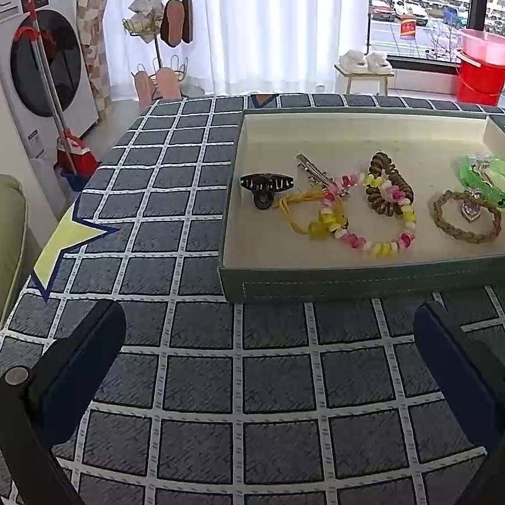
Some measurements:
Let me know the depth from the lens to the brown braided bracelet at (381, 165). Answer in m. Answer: 0.269m
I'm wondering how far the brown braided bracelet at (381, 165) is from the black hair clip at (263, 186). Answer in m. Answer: 0.097m
